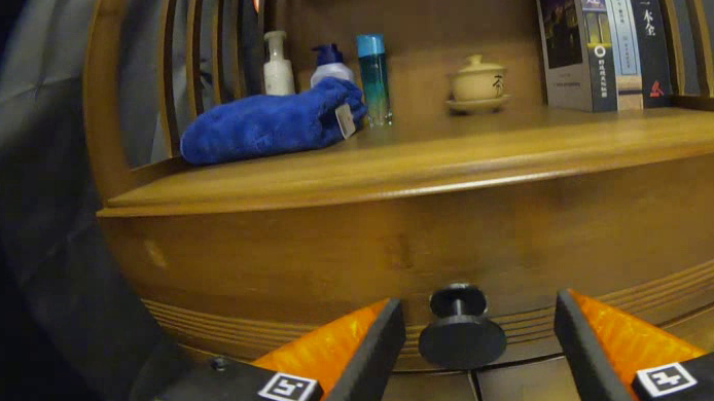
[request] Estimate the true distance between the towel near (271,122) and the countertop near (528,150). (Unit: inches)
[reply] 9.6
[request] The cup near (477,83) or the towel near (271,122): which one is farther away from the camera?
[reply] cup
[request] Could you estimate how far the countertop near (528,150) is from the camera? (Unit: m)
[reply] 0.172
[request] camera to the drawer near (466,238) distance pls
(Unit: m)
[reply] 0.172
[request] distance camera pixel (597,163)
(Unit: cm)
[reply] 14.5
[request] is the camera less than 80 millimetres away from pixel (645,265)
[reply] nope
